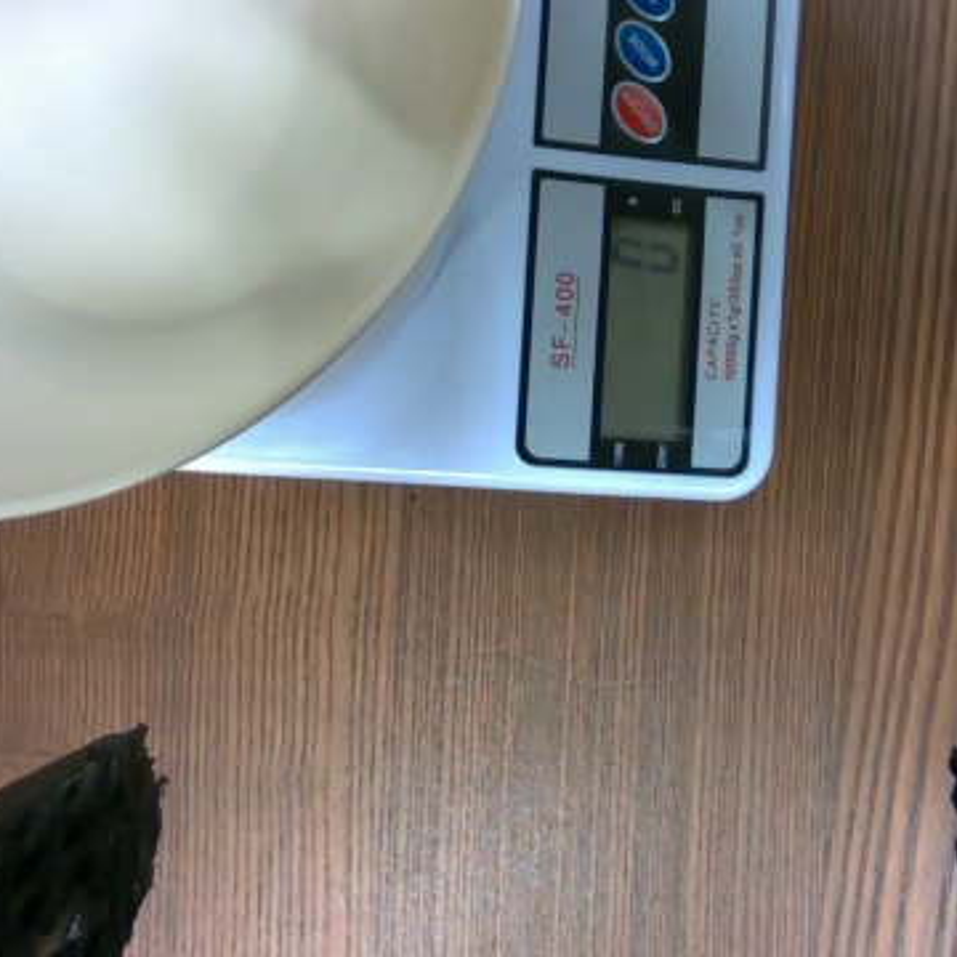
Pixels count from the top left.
Question: Lining up with the scale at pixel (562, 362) — what's the left/right and up/down move for the gripper?
Answer: Left 0.003 m, up 0.009 m

Question: Lining up with the display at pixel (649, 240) — what's the left/right and up/down move for the gripper?
[A] right 0.017 m, down 0.034 m
[B] right 0.017 m, up 0.034 m
Answer: [B]

Question: Lining up with the white bowl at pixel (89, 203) — what's the left/right and up/down move for the gripper?
[A] left 0.101 m, down 0.046 m
[B] right 0.101 m, down 0.046 m
[C] left 0.101 m, up 0.046 m
[D] right 0.101 m, up 0.046 m
Answer: [C]

Question: What depth would a depth sensor at the camera report for the white bowl?
[A] 0.381 m
[B] 0.178 m
Answer: [B]

Question: Does the TCP fall short of the display after 0.3 m along its heading?
[A] No
[B] Yes
Answer: [A]

Question: How far must the jaws travel forward to reach the level of the scale?
[A] 0.121 m
[B] 0.059 m
[C] 0.250 m
[D] 0.029 m
Answer: [A]

